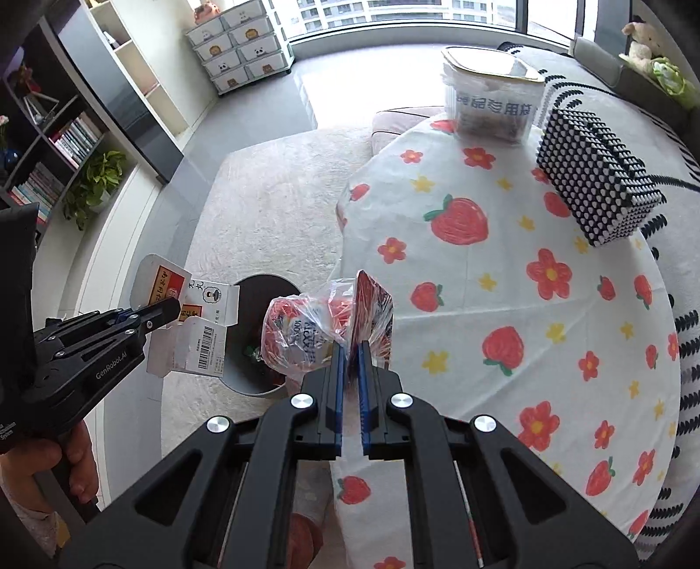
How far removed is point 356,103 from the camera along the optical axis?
3.961 feet

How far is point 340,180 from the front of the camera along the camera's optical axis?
0.931 m

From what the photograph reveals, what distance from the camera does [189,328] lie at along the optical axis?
0.642 ft

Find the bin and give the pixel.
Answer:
[250,385]

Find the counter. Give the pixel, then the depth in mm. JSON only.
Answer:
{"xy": [503, 298], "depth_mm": 264}

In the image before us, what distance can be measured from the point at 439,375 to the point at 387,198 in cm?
23.4

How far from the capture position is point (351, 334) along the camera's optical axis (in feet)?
0.401

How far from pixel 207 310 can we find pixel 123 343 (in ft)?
0.428

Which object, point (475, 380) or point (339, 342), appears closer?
point (339, 342)

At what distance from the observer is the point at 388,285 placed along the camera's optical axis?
30.0 centimetres

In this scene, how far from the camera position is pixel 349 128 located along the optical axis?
3.509ft

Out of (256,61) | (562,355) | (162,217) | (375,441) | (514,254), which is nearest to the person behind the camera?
(375,441)

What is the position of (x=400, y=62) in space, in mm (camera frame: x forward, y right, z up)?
(1425, 359, 1557)

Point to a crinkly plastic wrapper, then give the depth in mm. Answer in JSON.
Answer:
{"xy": [315, 328], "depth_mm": 134}

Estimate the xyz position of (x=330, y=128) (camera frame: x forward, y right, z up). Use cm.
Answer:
(110.1, -8.6, 70.4)

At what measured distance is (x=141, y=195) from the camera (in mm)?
1130

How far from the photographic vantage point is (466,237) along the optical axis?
304 mm

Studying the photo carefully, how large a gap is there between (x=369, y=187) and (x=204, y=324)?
11.05 inches

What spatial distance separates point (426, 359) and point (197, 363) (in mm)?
217

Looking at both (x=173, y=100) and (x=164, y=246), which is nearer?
(x=164, y=246)
